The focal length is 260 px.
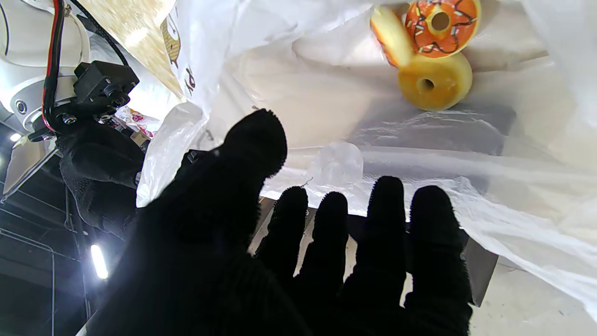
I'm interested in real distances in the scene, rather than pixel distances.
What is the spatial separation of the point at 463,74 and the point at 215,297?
0.793 ft

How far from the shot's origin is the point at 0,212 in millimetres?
3566

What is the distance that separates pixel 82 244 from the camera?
4.162 metres

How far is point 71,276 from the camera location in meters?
3.578

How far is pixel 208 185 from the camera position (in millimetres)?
64

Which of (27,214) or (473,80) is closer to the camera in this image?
(473,80)

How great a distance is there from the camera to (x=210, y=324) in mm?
48

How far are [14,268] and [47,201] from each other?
1.682 m

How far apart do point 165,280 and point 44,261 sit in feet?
16.386

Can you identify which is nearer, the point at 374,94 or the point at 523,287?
the point at 374,94

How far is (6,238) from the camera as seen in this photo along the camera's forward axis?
3.310m

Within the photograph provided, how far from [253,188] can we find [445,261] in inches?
3.12

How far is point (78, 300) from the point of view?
11.003 ft

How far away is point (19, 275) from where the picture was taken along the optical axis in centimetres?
304.0

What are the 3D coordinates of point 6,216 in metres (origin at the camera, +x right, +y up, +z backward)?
(-4.150, -0.640, -3.571)

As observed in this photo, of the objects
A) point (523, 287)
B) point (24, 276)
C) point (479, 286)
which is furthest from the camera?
point (24, 276)

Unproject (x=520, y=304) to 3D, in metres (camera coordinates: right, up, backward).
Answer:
(0.361, -0.213, -0.403)

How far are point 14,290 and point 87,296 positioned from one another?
32.56 inches

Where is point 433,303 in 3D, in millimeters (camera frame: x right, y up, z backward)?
(49, -46, -90)

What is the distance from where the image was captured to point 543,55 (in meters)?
0.180

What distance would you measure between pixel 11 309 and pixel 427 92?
14.052 ft

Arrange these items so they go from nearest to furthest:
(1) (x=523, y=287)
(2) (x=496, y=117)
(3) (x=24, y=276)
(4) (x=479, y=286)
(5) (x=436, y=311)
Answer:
1. (5) (x=436, y=311)
2. (2) (x=496, y=117)
3. (4) (x=479, y=286)
4. (1) (x=523, y=287)
5. (3) (x=24, y=276)

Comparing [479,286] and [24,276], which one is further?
[24,276]
